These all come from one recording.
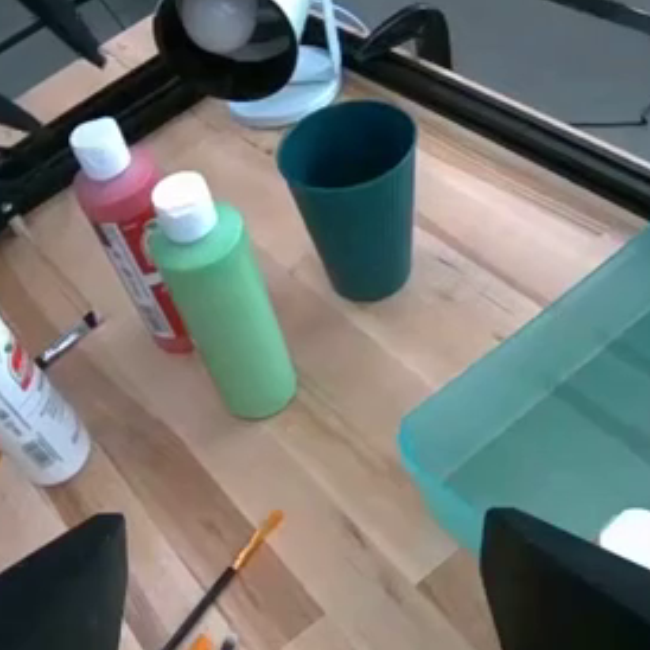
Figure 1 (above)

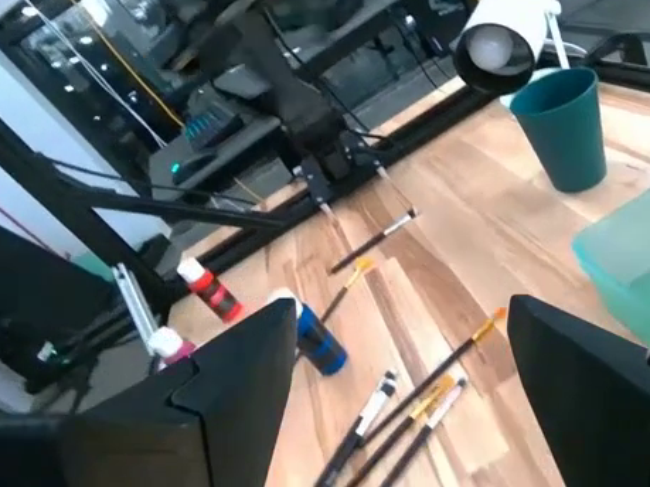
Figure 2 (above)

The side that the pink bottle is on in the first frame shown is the left.
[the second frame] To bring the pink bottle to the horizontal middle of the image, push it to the right.
